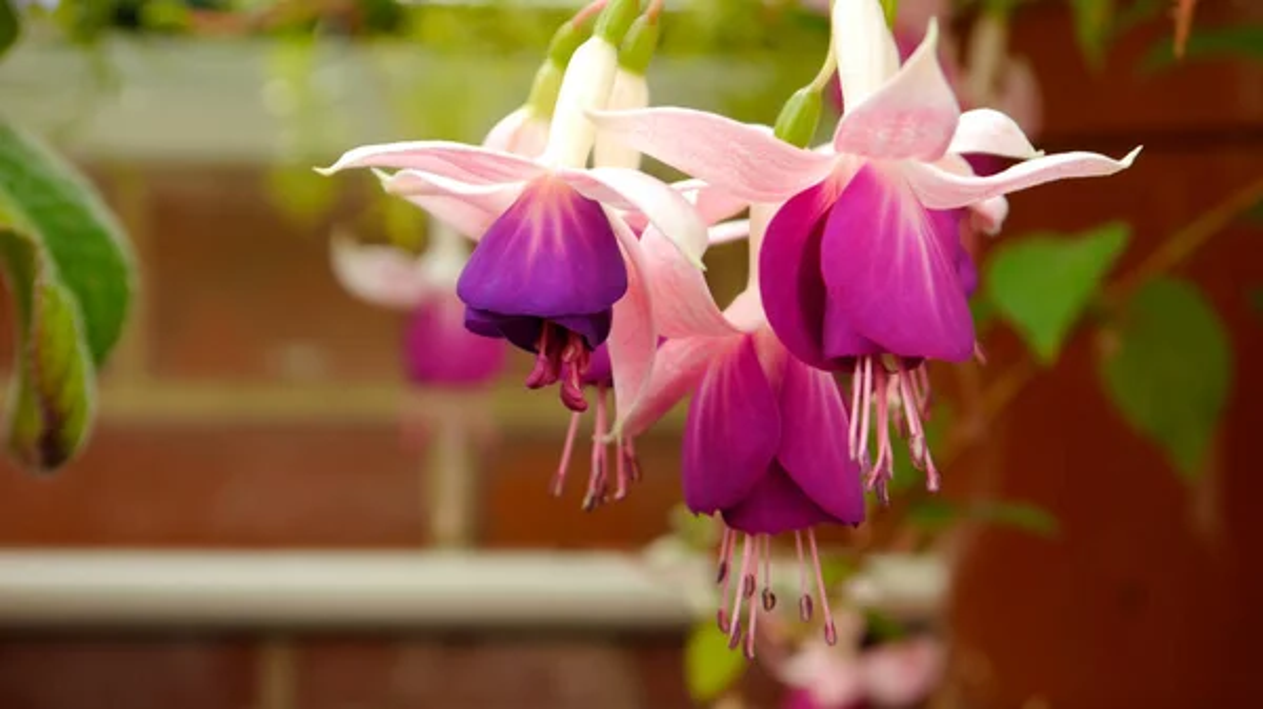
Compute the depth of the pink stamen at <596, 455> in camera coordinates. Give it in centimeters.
That's 32.0 centimeters.
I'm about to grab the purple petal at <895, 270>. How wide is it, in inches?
That'd be about 1.1 inches.
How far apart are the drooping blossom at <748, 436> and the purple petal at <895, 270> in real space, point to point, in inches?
Close to 1.4 inches.
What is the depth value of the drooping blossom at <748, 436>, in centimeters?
I'd say 31.7 centimeters.
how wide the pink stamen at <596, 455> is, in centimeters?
Around 0.2 centimeters, I'd say.
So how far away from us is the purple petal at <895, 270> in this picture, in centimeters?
It's roughly 30.1 centimeters from the lens.
